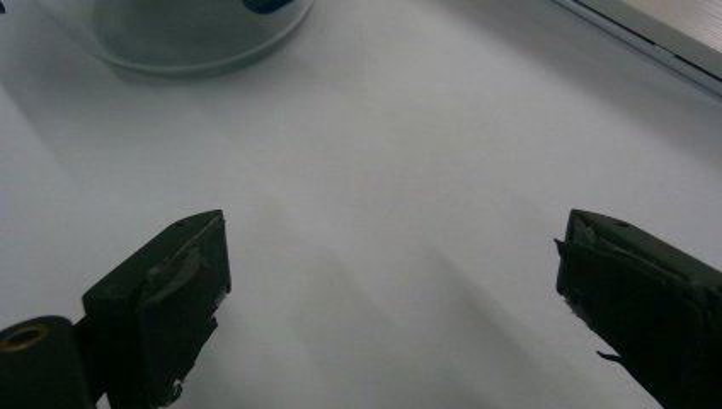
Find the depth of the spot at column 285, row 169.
Somewhere near 15.0 cm.

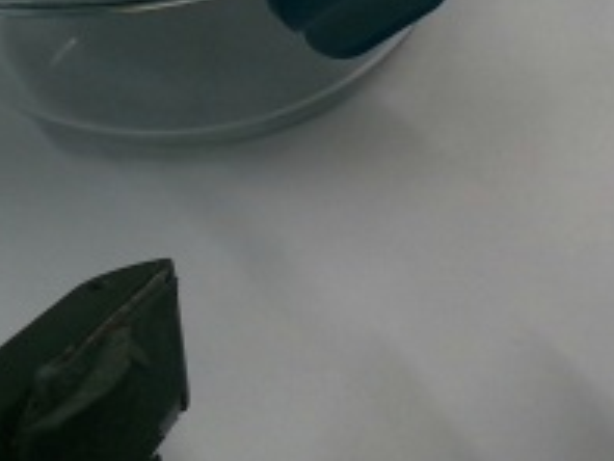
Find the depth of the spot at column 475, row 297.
Somewhere near 14.0 cm.

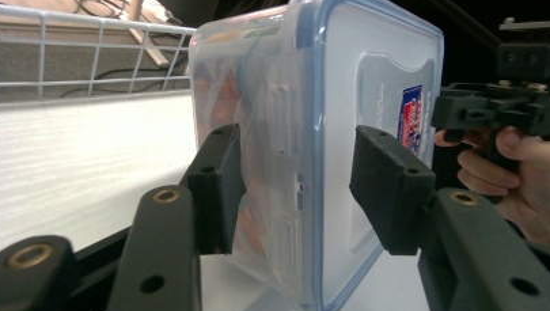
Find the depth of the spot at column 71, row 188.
Somewhere near 14.2 cm.

